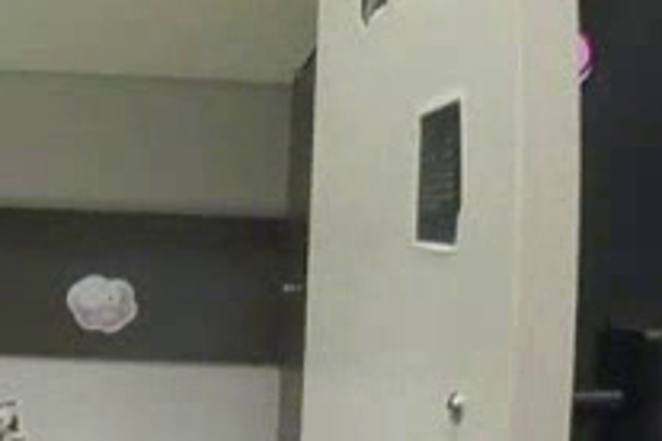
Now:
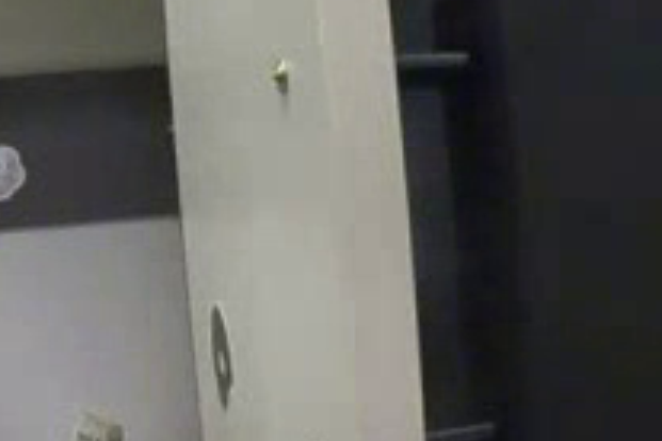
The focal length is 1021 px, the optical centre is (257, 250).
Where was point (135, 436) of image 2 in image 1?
out of view
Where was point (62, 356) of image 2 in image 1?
out of view
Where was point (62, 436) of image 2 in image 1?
out of view
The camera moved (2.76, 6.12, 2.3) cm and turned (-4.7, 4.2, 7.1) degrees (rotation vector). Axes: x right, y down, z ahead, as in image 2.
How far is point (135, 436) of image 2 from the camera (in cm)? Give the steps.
Match in image 1: out of view, so can't triangulate
Depth by eye ≈ 76.5 cm
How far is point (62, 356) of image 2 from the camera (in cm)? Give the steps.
Match in image 1: out of view, so can't triangulate
Depth by eye ≈ 75.4 cm
